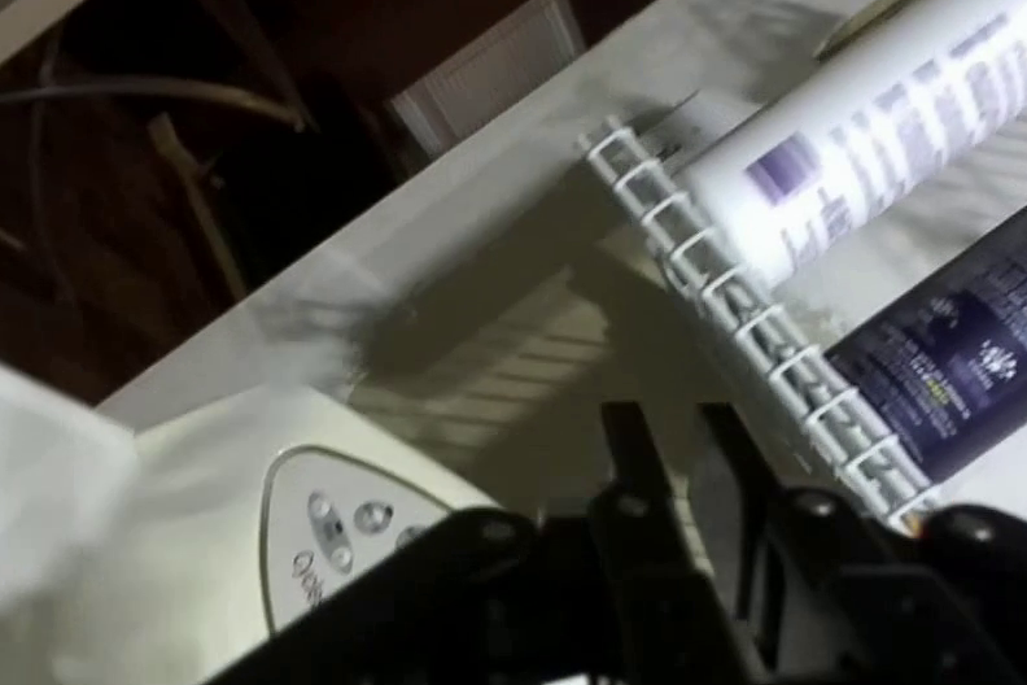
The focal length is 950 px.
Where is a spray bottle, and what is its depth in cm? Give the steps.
Position in the image: (984, 40)
Edge pixels: (883, 6), (982, 138)
Size in the image = √((982 − 883)² + (138 − 6)²) = 165 px
Physical size ≈ 8.4 cm
Distance from the camera = focal length × physical size ÷ size in the image = 950 × 8.4 ÷ 165 = 48.4 cm
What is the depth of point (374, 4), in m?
3.925
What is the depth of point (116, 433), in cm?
49.3
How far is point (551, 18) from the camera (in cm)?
412.7
